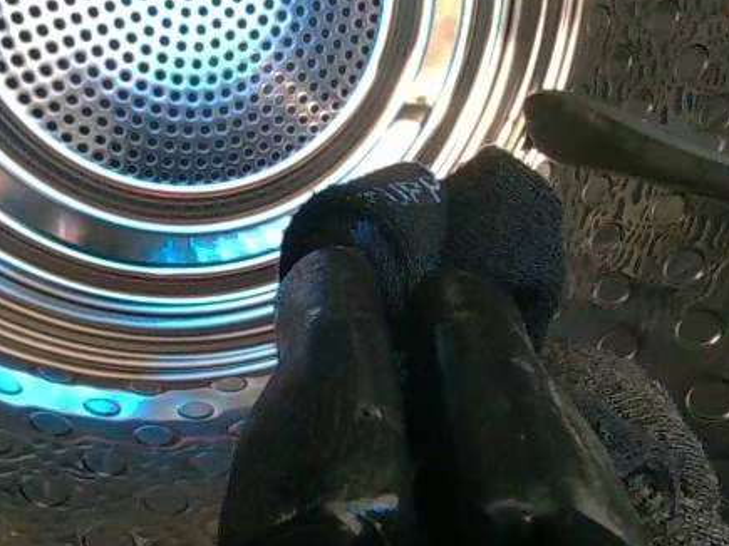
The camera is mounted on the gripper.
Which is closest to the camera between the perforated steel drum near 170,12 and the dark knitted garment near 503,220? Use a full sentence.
Between the perforated steel drum near 170,12 and the dark knitted garment near 503,220, the one more in the foreground is the dark knitted garment.

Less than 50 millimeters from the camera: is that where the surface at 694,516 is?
no

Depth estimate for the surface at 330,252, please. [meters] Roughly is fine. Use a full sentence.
From the lens, the surface at 330,252 is about 0.09 meters away.

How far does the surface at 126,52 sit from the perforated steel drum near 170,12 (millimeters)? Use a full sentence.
The direct distance between the perforated steel drum near 170,12 and the surface at 126,52 works out to 44 millimeters.

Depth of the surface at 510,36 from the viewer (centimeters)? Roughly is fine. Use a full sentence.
The distance between the lens and the surface at 510,36 is 52 centimeters.

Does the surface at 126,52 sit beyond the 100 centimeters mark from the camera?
no

